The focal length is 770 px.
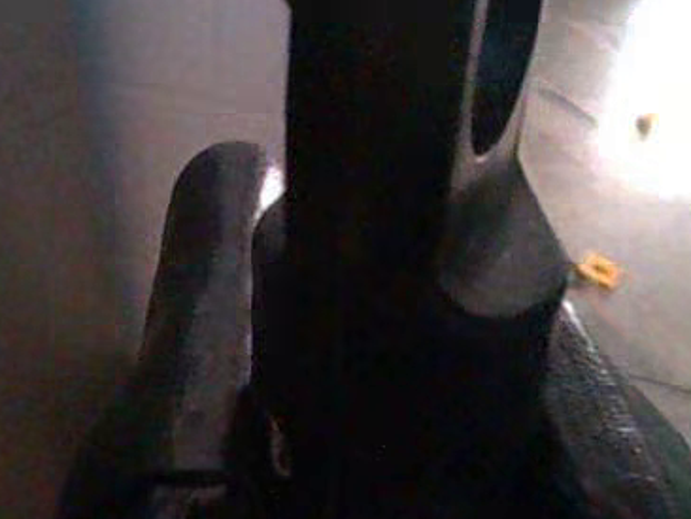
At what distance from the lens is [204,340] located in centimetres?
6.6

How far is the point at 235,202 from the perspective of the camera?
0.085 meters

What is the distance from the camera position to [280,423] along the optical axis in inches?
2.41

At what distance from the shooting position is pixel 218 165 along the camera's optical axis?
97 millimetres

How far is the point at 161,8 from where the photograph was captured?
686 millimetres

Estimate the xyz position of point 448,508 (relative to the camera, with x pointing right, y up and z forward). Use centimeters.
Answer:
(0.8, -2.0, 6.2)

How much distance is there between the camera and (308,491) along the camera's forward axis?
0.205 ft

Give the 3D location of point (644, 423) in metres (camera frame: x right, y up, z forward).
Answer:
(0.024, -0.013, 0.065)

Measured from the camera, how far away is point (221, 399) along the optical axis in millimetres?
62

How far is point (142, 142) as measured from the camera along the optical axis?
782mm

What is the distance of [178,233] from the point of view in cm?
8.2

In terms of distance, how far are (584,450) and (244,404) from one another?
0.088ft

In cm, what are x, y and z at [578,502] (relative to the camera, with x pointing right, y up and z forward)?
(1.7, -1.8, 5.9)
